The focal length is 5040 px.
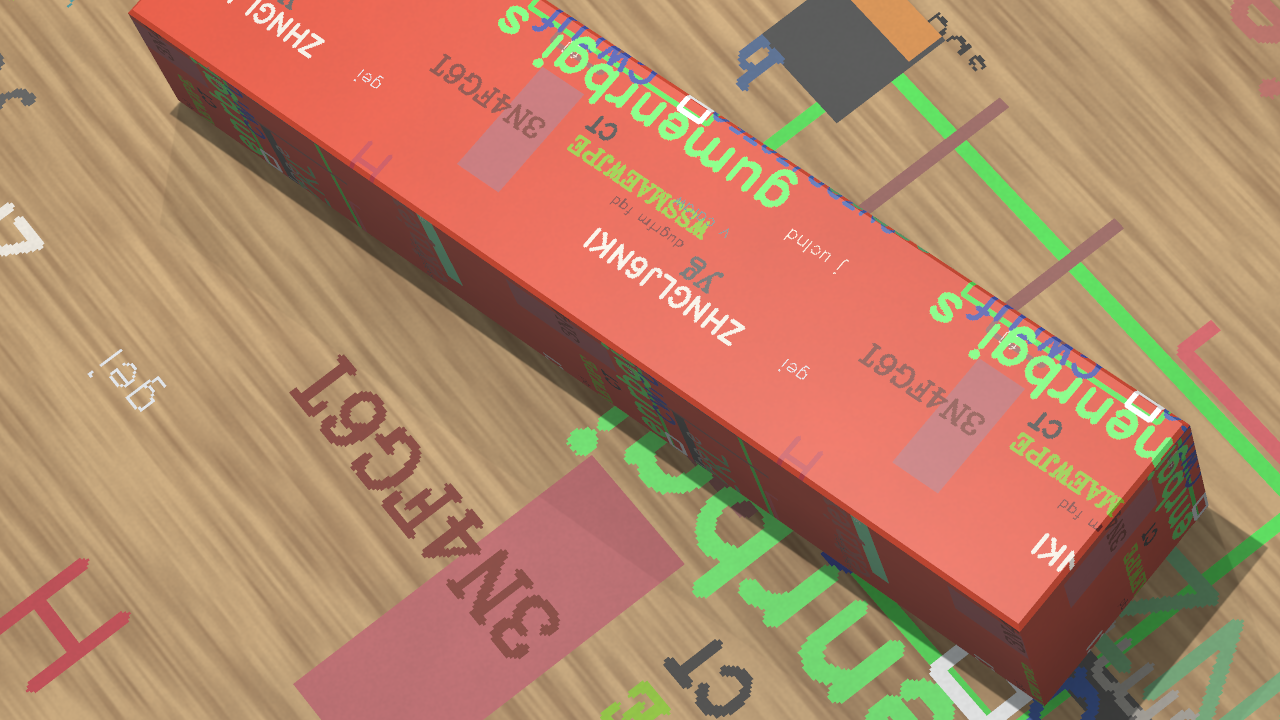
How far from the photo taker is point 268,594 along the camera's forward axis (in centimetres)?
87.6

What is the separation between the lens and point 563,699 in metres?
0.86

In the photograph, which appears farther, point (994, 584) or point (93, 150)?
point (93, 150)

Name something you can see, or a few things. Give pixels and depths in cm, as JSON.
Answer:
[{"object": "box", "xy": [717, 303], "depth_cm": 84.5}]

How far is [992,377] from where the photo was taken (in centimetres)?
82.9

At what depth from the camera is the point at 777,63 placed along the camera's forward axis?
902 millimetres

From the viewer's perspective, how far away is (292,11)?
88.6cm

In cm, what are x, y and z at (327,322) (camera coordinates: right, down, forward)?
(-5.6, -0.7, 89.7)

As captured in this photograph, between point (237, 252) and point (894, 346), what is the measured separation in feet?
0.45

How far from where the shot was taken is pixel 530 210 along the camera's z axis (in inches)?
33.85

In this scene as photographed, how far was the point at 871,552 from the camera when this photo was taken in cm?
83.5

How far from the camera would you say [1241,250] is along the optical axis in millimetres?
869

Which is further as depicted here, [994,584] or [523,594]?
[523,594]

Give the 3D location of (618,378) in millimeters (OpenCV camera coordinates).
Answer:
(-4, 3, 860)

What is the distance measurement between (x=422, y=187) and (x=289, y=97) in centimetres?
3.2

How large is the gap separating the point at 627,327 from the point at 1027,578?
8.4 centimetres

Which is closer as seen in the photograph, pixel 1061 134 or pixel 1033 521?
pixel 1033 521

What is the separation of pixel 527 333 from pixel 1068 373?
0.10 meters
